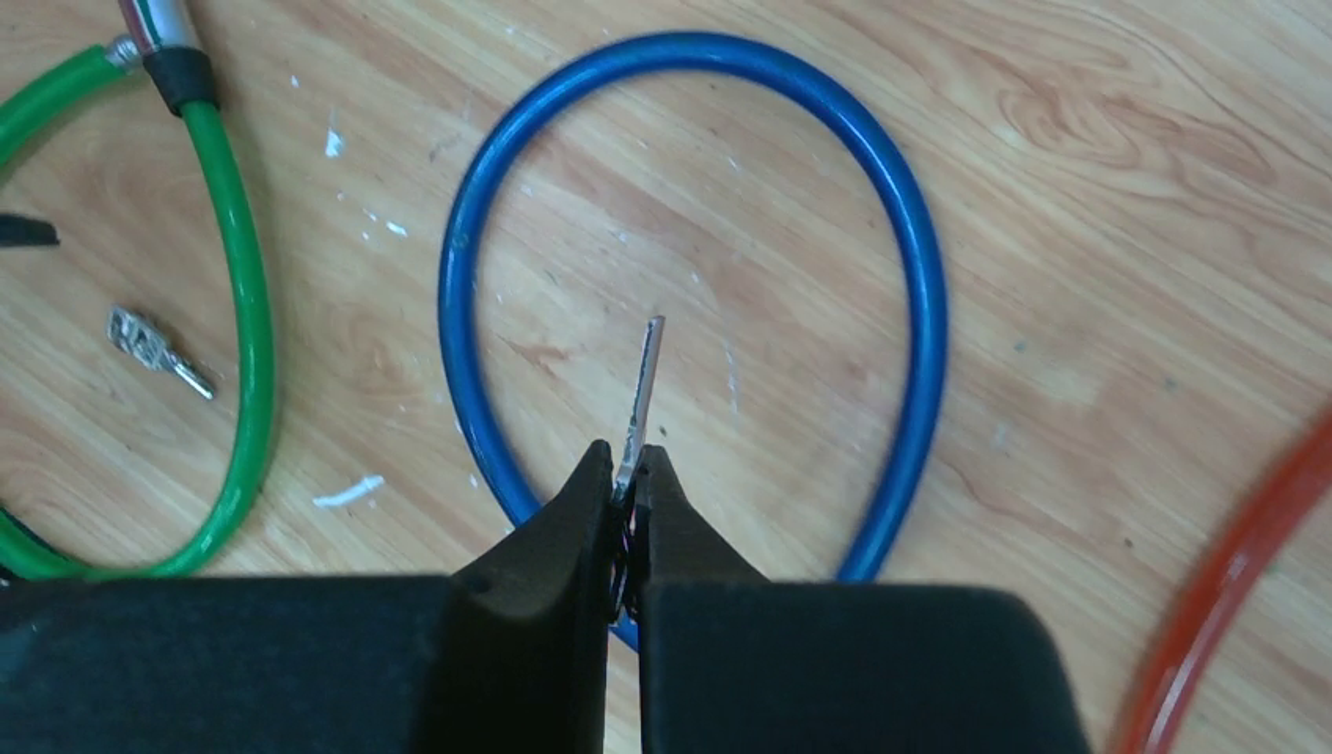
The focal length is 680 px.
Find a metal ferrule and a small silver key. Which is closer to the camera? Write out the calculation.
Metal ferrule: at (164, 32), depth ≈ 24.7 cm
Small silver key: at (131, 333), depth ≈ 27.4 cm
Comparison: 24.7 < 27.4
Closer to the camera: metal ferrule
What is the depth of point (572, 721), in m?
0.065
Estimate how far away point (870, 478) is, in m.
0.232
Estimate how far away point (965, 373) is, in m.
0.223
